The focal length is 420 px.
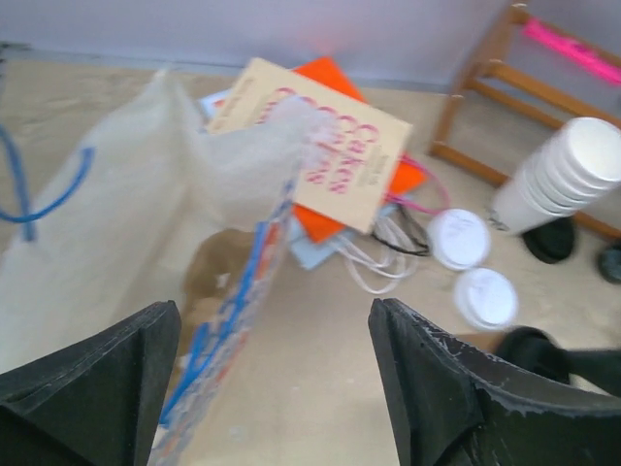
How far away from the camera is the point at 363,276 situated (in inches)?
22.87

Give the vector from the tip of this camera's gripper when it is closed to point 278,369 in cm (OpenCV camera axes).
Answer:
(-2.8, 14.2, 36.5)

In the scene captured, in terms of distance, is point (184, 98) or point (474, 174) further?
point (474, 174)

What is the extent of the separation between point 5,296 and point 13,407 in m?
0.23

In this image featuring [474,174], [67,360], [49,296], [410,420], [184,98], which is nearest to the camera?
[67,360]

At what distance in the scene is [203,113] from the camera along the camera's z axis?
62.1 cm

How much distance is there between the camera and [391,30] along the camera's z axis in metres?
0.65

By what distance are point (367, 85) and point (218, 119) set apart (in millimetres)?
271

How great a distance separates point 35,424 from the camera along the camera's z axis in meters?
0.07

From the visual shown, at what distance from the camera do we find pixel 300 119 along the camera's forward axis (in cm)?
62.9

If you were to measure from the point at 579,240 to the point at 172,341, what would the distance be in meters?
0.72

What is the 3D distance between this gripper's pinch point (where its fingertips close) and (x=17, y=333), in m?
0.20

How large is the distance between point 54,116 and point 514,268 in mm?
710

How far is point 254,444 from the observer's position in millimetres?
476

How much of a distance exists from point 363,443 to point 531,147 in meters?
0.56

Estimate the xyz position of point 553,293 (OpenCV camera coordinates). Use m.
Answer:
(0.365, 0.091, 0.632)

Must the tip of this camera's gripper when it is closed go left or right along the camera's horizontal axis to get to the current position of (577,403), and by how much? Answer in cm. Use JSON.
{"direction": "right", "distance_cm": 4.9}

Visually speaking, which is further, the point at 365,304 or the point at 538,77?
the point at 538,77

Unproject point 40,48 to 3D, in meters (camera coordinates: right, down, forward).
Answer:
(-0.419, -0.286, 0.629)

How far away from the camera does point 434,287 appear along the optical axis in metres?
0.60

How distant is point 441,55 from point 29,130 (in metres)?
0.64

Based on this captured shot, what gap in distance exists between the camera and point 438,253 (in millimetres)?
598

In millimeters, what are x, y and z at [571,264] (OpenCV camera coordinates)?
(409, 50, 658)

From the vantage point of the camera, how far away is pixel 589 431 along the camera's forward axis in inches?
1.83

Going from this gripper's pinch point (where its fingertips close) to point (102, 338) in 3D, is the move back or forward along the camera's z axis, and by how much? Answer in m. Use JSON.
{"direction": "back", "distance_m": 0.046}

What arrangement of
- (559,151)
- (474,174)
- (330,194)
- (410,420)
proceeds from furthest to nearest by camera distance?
(474,174) → (330,194) → (559,151) → (410,420)

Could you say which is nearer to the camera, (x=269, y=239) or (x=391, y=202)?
(x=269, y=239)
